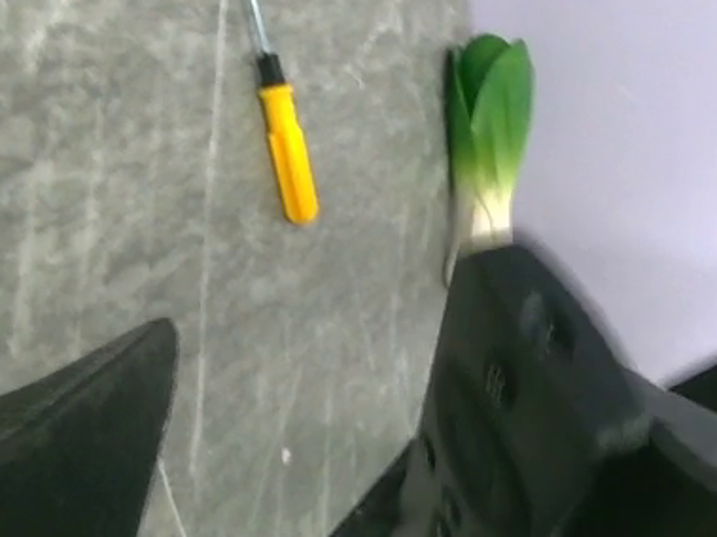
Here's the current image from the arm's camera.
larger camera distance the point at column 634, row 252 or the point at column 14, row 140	the point at column 634, row 252
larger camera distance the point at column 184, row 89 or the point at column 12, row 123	the point at column 184, row 89
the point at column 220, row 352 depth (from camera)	39 cm
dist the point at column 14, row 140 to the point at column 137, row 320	10 cm
